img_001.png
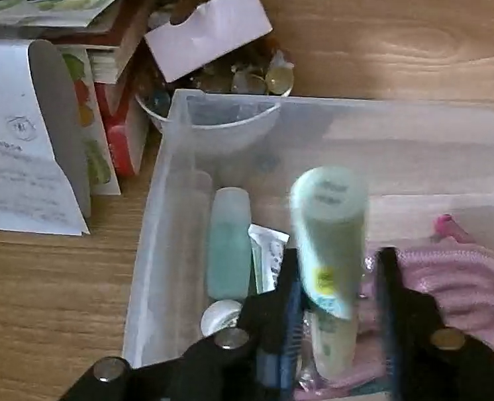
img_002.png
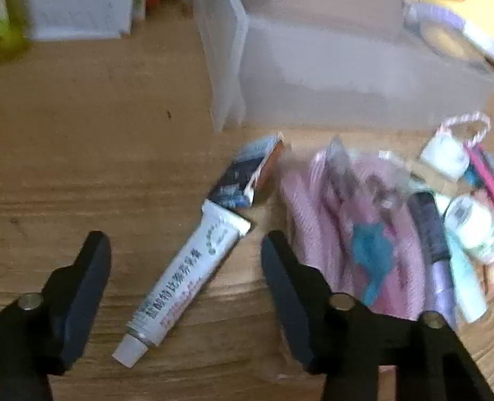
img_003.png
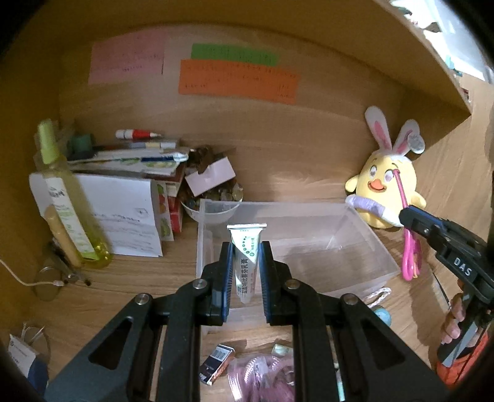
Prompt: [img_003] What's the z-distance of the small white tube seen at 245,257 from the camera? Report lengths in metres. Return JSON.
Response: {"estimate_m": 0.119}

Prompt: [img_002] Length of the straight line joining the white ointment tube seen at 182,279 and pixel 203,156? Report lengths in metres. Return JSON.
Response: {"estimate_m": 0.081}

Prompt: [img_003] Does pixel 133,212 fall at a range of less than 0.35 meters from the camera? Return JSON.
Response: {"estimate": true}

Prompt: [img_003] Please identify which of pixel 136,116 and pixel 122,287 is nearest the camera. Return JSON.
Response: {"estimate": "pixel 122,287"}

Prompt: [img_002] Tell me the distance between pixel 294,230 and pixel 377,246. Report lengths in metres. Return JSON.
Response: {"estimate_m": 0.039}

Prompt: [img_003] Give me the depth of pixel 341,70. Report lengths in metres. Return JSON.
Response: {"estimate_m": 0.277}

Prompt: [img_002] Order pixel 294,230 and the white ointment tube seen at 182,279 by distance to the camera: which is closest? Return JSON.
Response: {"estimate": "white ointment tube seen at 182,279"}

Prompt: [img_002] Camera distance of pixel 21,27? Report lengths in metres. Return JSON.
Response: {"estimate_m": 0.194}

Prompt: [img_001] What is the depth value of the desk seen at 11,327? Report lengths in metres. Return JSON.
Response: {"estimate_m": 0.202}

